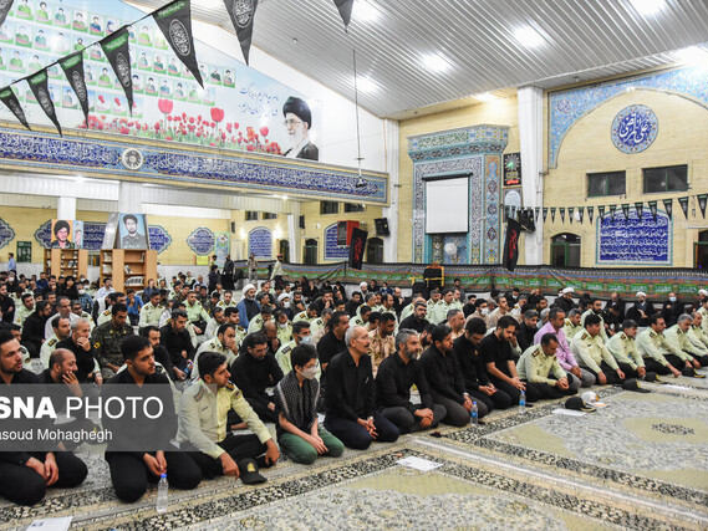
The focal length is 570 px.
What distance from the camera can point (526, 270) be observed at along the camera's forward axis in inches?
475

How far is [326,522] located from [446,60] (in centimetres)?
1157

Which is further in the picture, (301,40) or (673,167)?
(301,40)

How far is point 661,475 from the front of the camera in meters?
3.30

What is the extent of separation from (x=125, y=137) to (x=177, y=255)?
334 inches

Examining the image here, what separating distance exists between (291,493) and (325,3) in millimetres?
10685

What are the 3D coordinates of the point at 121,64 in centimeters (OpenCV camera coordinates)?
(-218, -189, 525)

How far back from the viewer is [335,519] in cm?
262

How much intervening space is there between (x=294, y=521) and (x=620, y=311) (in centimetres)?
883

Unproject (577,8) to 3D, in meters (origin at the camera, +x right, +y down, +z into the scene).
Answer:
(3.91, -4.51, 10.03)

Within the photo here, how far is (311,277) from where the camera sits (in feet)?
48.9

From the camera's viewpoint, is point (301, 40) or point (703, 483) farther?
point (301, 40)

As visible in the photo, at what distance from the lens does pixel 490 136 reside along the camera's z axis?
13.5m

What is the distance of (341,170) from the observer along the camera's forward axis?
14919 millimetres

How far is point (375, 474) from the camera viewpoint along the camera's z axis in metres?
3.23

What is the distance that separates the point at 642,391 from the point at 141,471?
4792 mm

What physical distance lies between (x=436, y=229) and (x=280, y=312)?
30.0ft

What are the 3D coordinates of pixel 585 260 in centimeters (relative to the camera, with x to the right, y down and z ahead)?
(496, -11, 1230)

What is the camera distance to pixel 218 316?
5.73 m

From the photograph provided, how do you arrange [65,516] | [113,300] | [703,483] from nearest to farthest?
1. [65,516]
2. [703,483]
3. [113,300]

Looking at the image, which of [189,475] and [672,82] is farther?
[672,82]

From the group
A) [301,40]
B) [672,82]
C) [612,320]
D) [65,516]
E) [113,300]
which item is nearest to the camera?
[65,516]

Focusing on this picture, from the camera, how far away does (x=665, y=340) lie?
6.77 meters
